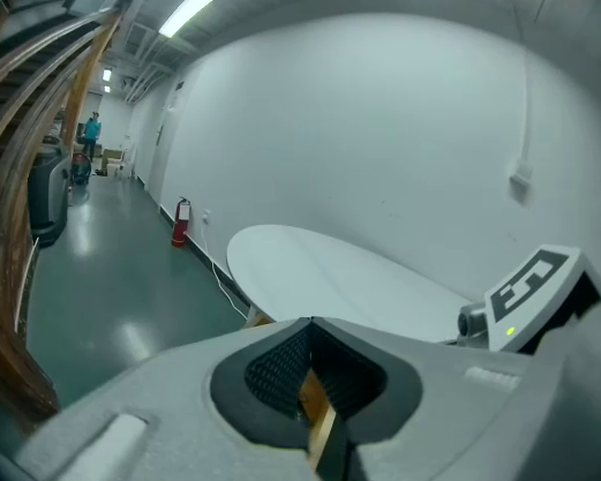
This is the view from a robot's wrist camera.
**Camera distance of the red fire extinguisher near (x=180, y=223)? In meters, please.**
1.478

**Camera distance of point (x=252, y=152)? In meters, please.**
1.061

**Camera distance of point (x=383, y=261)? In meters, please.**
0.647

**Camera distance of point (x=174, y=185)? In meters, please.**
1.733

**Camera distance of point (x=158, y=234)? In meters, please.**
1.611

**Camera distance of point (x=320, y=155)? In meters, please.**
0.822

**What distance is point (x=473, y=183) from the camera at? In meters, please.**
0.489

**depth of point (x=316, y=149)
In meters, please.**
0.828

